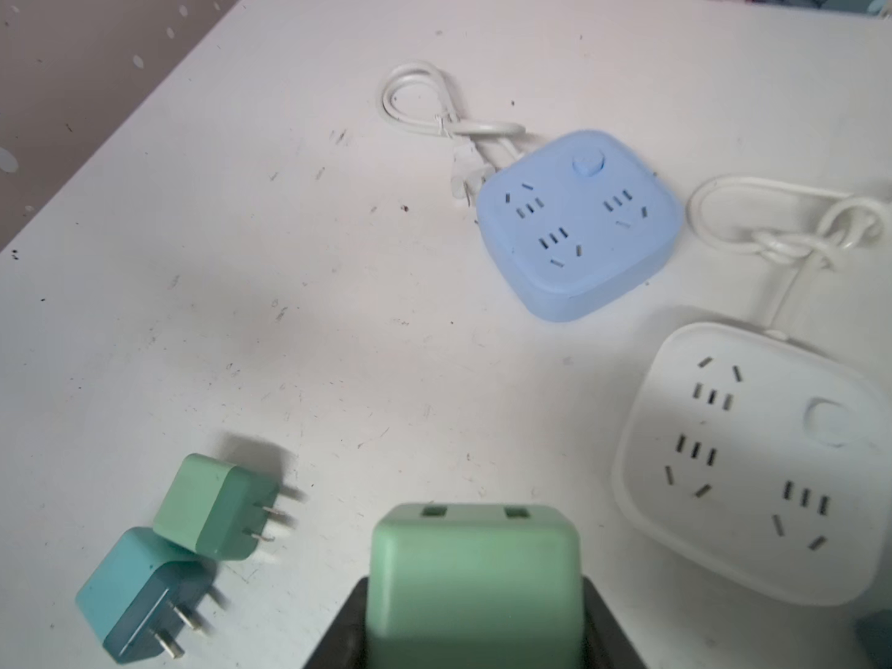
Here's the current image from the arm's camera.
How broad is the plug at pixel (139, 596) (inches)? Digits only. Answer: 1.9
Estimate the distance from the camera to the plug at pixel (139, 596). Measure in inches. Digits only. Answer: 7.6
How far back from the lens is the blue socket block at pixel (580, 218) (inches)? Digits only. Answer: 9.1
